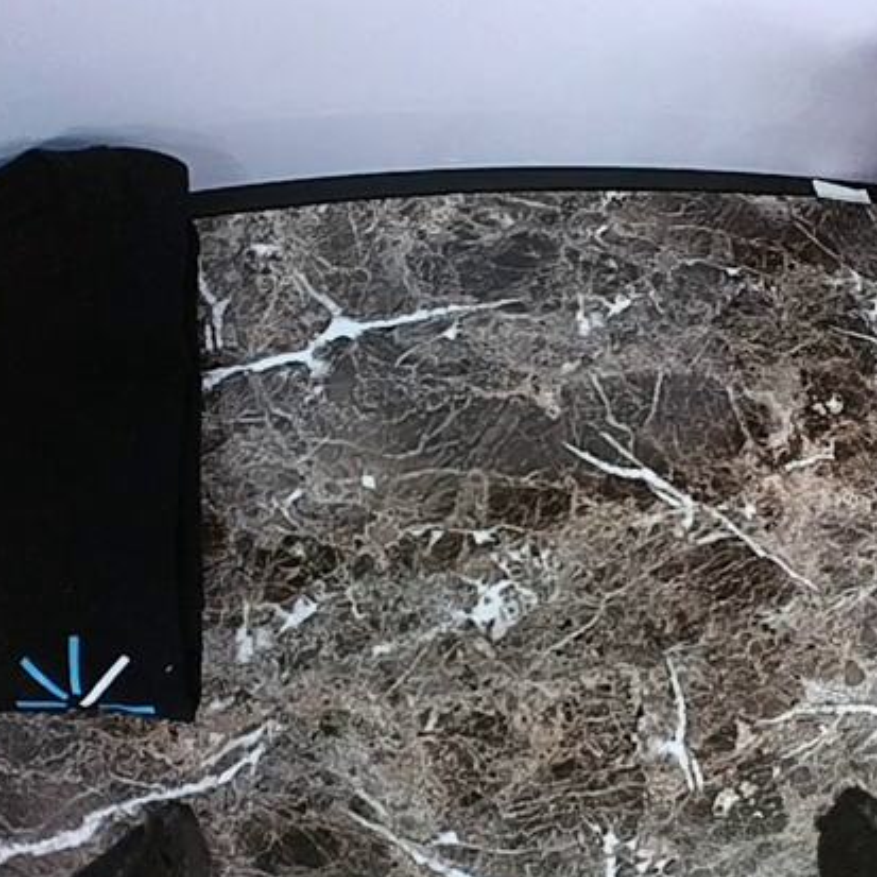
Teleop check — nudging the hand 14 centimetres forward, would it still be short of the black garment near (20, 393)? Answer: Yes
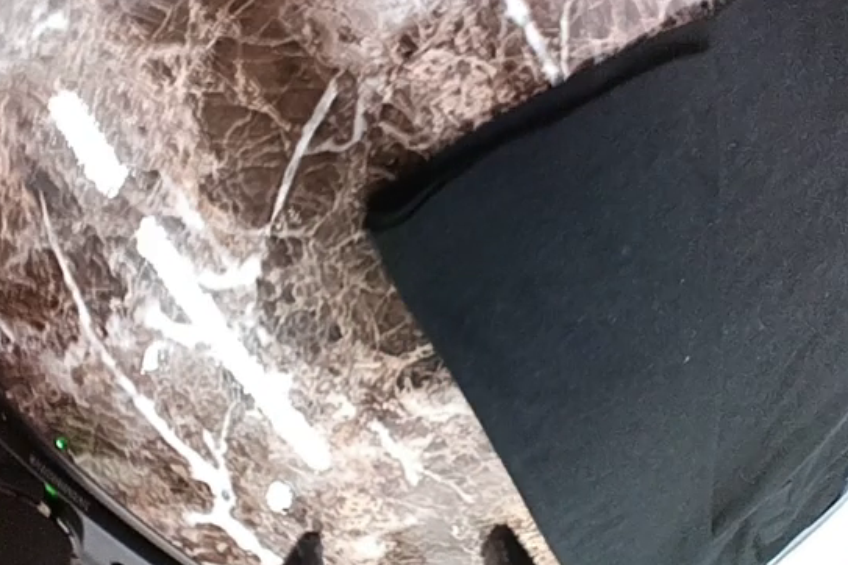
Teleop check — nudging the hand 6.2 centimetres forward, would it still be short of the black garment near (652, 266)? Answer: Yes
